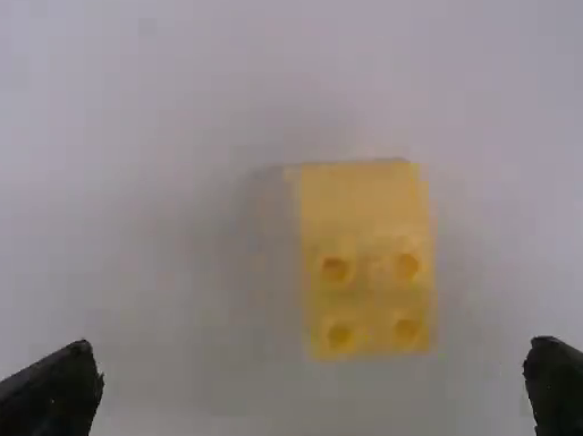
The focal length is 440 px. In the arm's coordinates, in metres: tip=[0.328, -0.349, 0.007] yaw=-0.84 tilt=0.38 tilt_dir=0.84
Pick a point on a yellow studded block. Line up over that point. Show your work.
Yellow studded block: pixel (366, 266)
Where the gripper would land: (316, 336)
Gap right in the image: about 0.012 m
Gap up in the image: about 0.018 m
Image right, in the arm's axes = (cos(yaw), sin(yaw)) = (cos(-0.84), sin(-0.84)) = (0.667, -0.745)
Image up, in the arm's axes = (-sin(yaw), cos(yaw)) = (0.745, 0.667)
Move = gap right * image right + gap up * image up = 0.012 * (0.667, -0.745) + 0.018 * (0.745, 0.667) = (0.021, 0.003) m
Target = tip + move = (0.328, -0.349) + (0.021, 0.003) = (0.349, -0.346) m
Distance to move = sqrt(0.021^2 + 0.003^2) = 0.021 m
Already lined up (within 0.02 m)? 0.021 >= 0.02, so no
